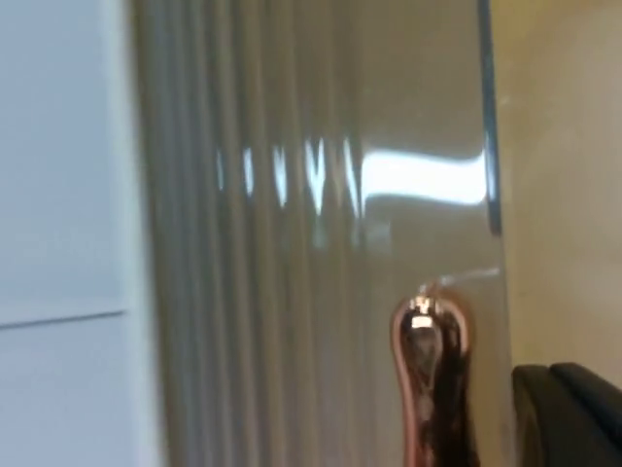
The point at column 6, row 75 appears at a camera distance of 0.390 m.
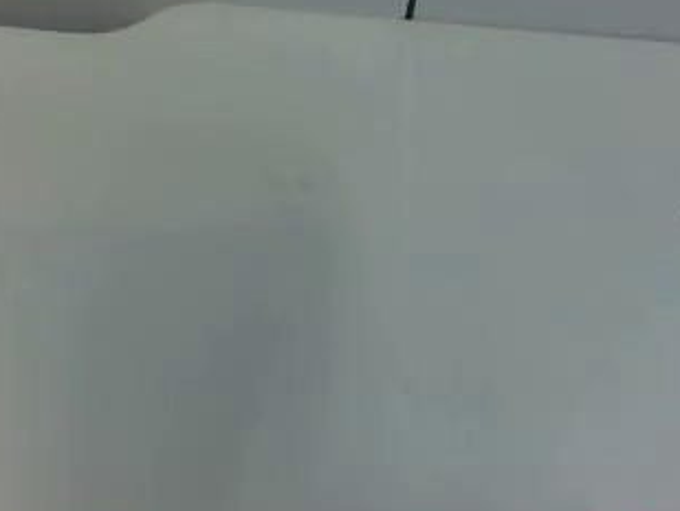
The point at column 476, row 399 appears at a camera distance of 0.570 m.
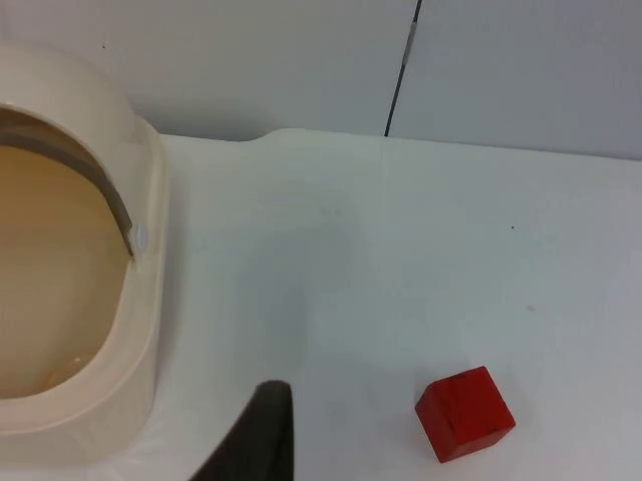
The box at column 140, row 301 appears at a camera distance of 0.380 m.
